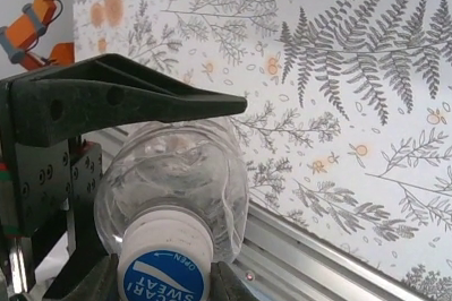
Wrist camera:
**How far does the cap located at 164,280 lie from the point of view of this shot?**
13.6 cm or so.

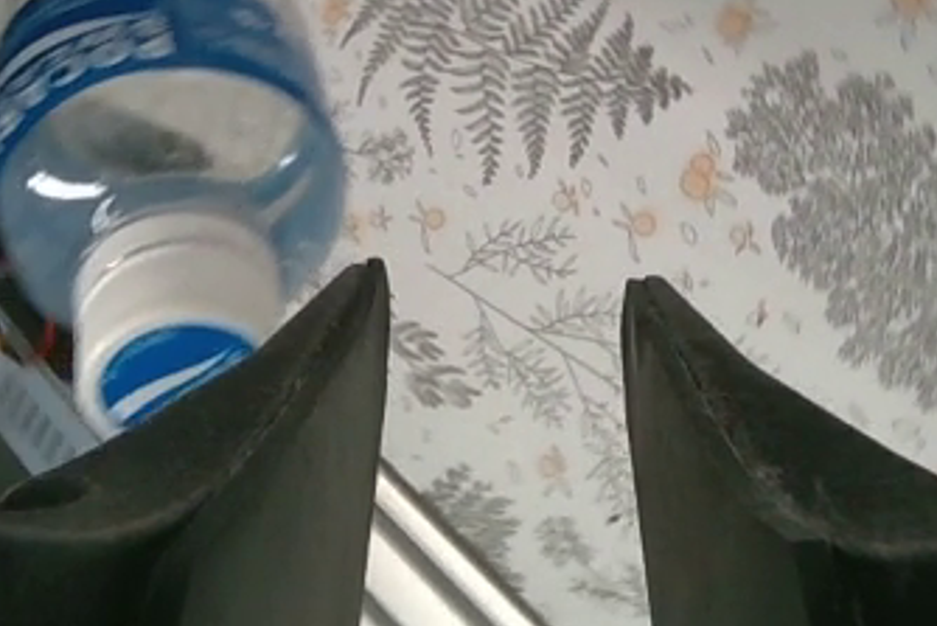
**How far does the cap located at 144,296 lie from the point of view of this shot?**
15.9 cm or so.

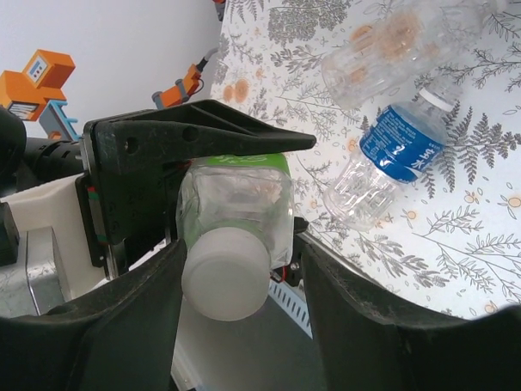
**How far does the blue-label bottle located at 396,150 lie from the point of view of this shot?**
29.6 cm or so.

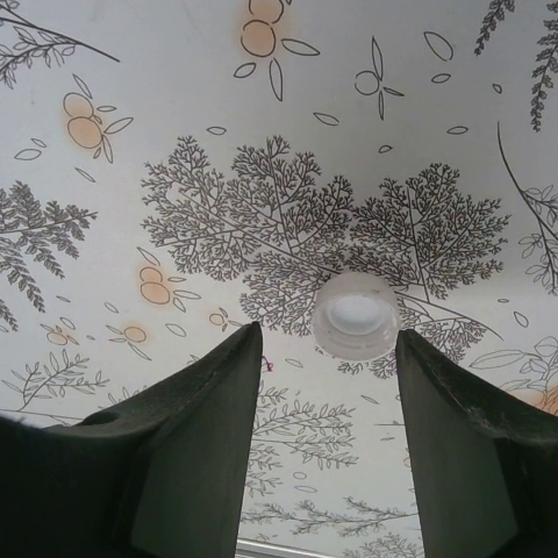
**How far does the whitish bottle cap lie from the point of view of this shot?**
16.4 cm or so.

